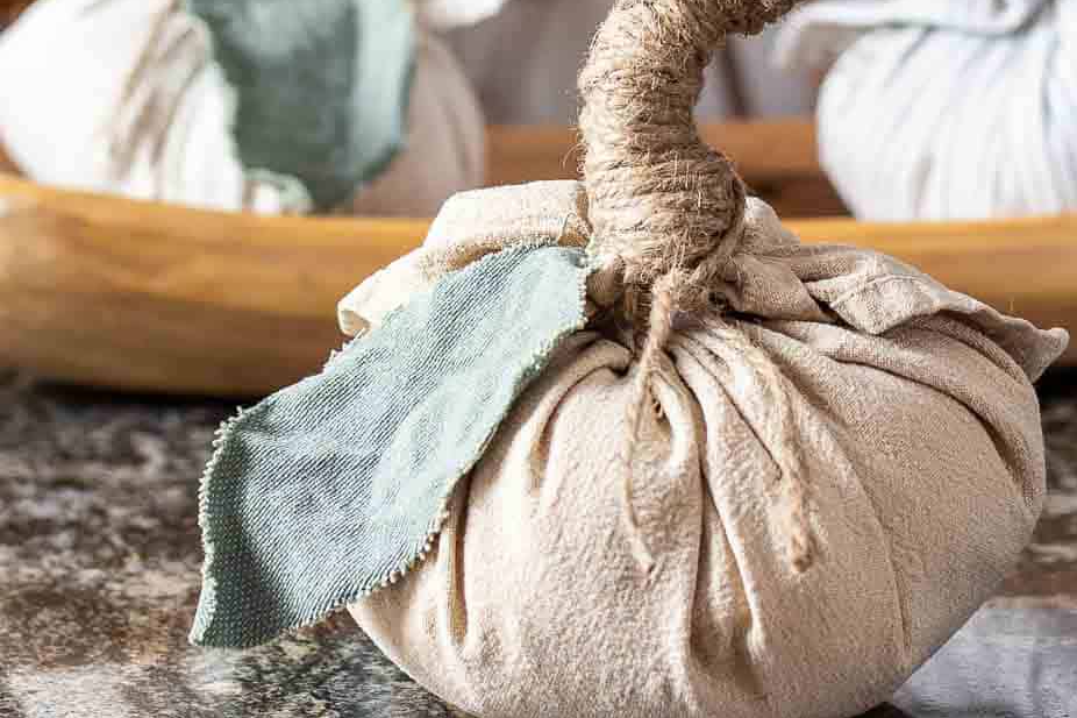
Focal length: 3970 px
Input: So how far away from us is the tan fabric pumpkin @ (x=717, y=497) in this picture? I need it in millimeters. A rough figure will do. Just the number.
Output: 805
